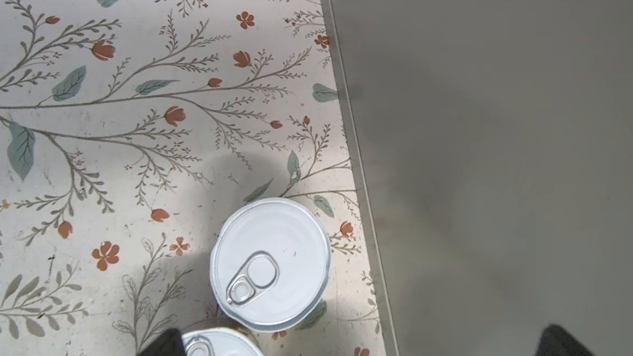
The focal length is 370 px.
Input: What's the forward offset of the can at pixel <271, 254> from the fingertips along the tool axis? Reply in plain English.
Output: Roughly 117 mm ahead of the tips.
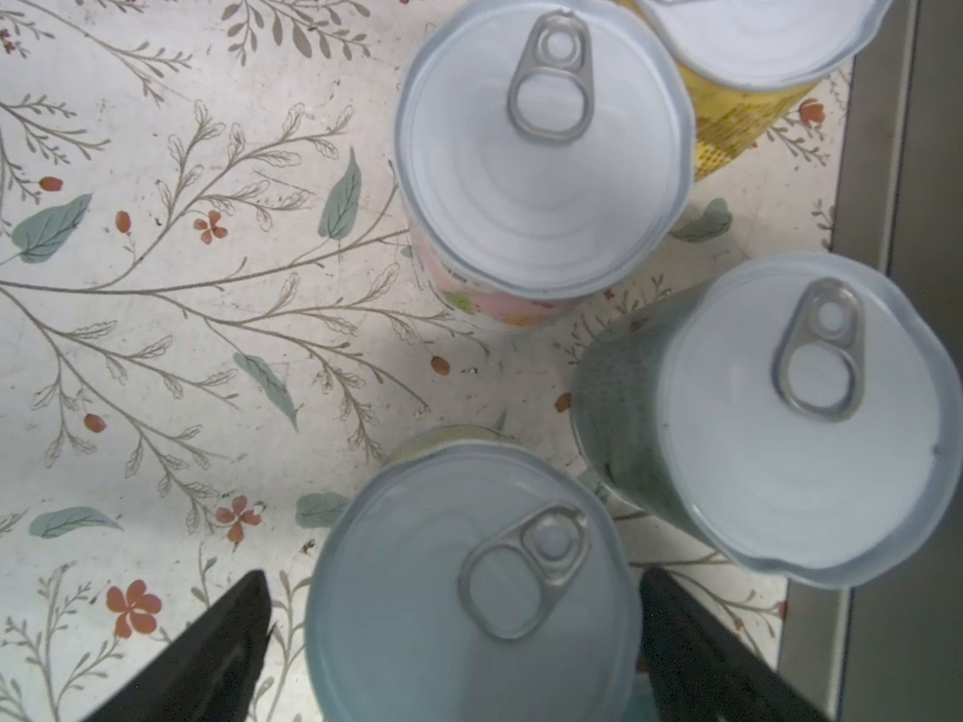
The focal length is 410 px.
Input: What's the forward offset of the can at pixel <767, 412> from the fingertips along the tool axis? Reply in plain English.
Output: Roughly 20 mm ahead of the tips.
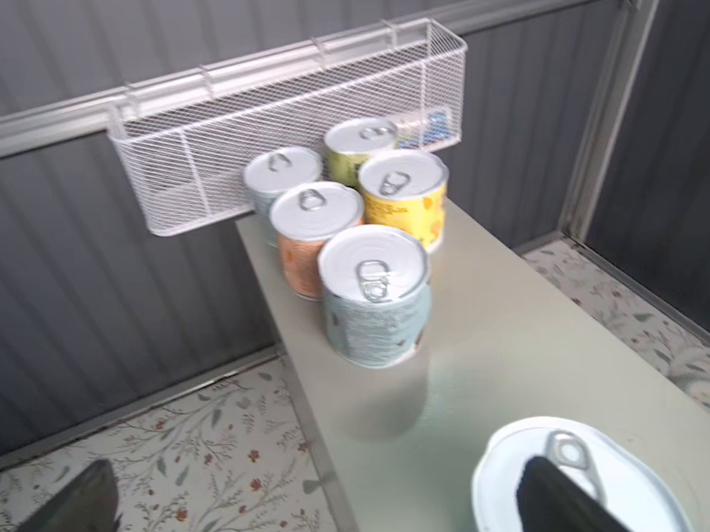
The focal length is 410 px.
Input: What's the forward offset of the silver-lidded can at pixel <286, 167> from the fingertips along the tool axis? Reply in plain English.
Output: Roughly 323 mm ahead of the tips.
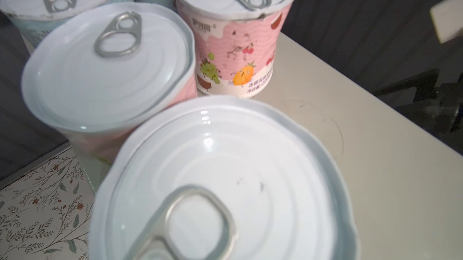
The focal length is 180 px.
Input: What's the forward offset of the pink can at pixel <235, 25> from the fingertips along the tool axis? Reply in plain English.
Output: Roughly 50 mm ahead of the tips.
